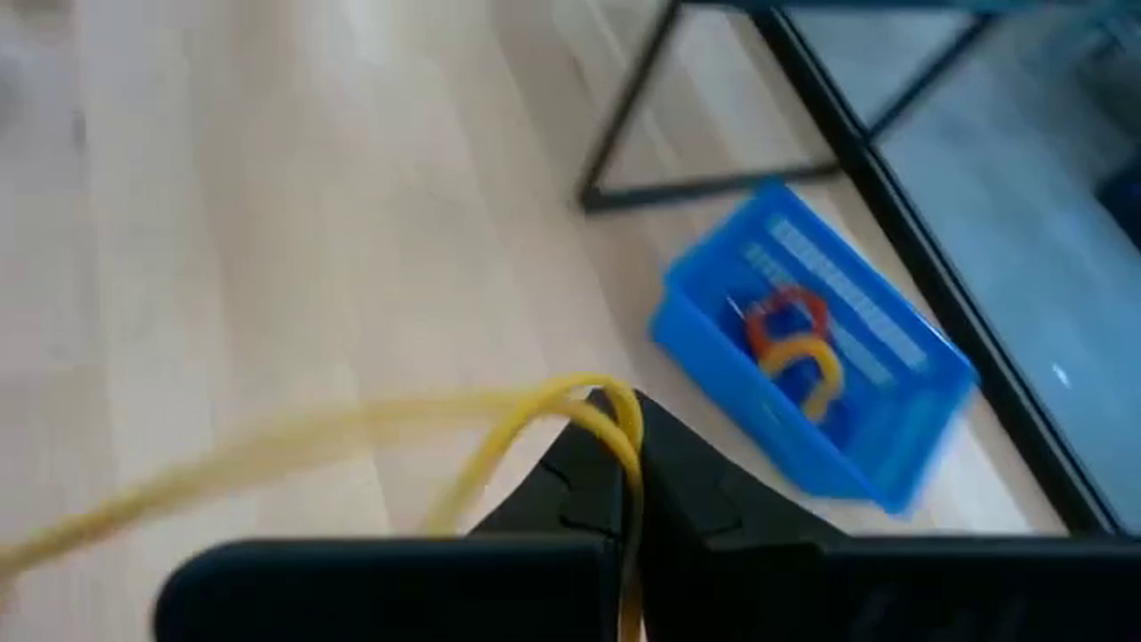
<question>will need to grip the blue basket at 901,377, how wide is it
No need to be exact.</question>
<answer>0.15 m</answer>
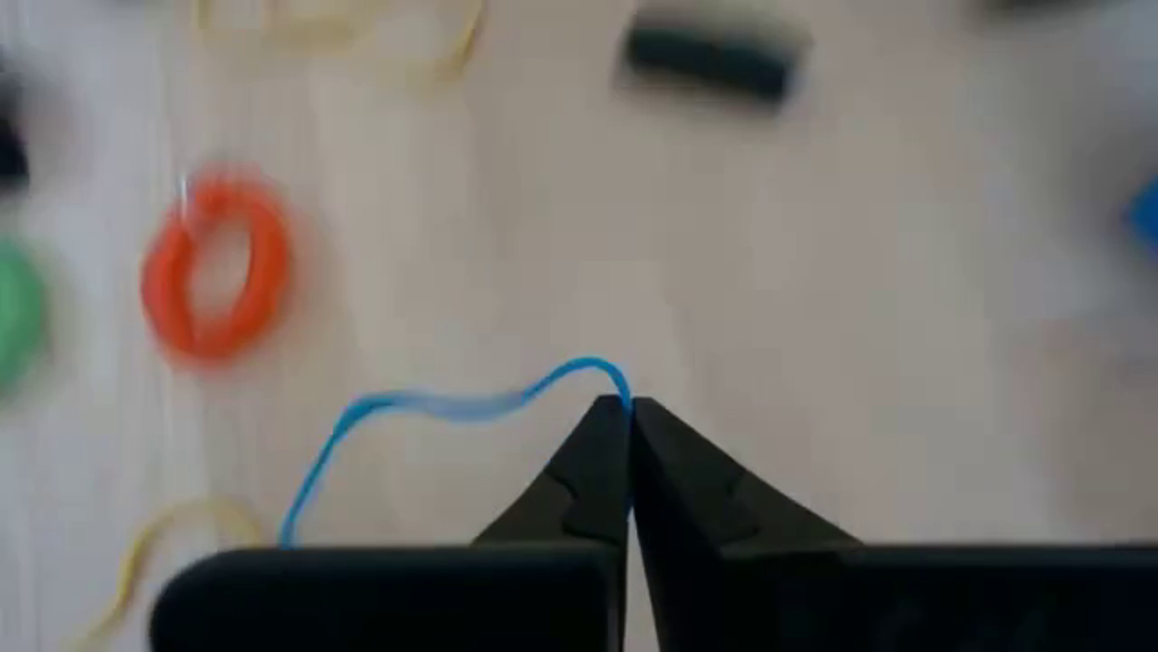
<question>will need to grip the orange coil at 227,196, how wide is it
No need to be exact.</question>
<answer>0.04 m</answer>
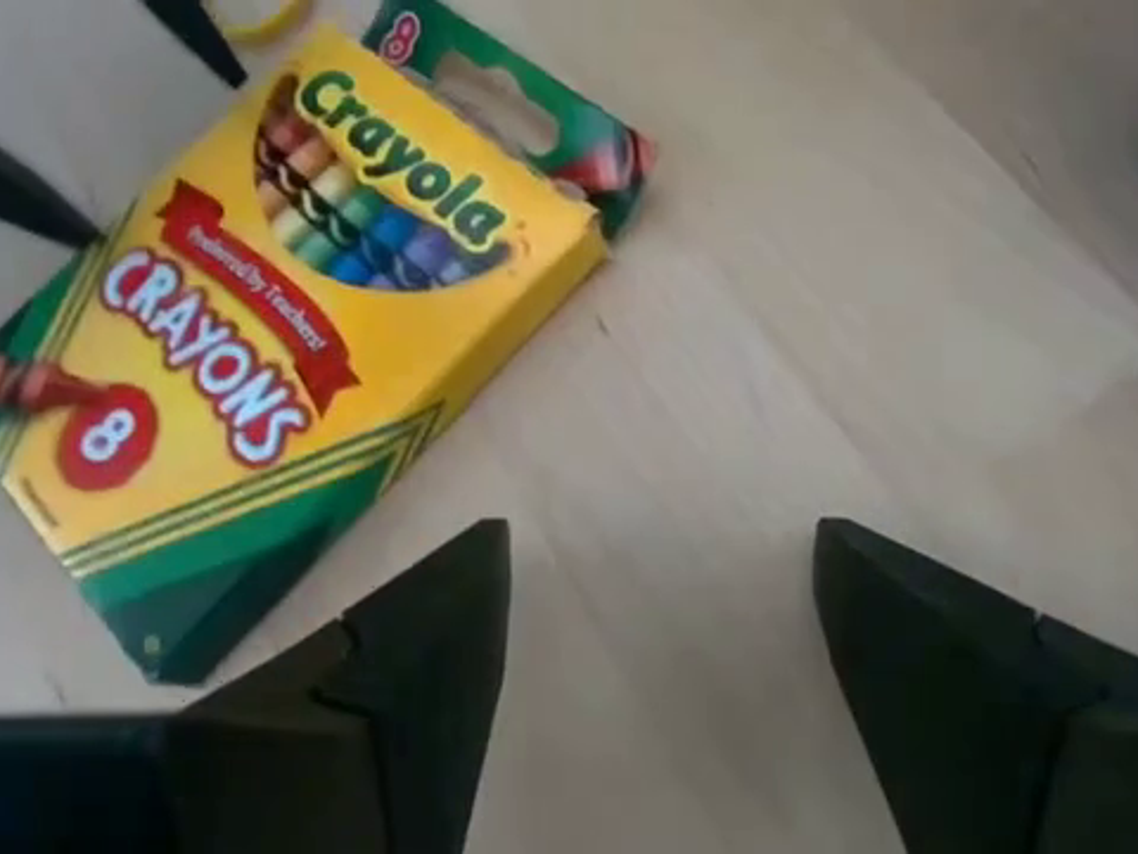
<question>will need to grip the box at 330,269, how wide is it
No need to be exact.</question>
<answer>0.10 m</answer>
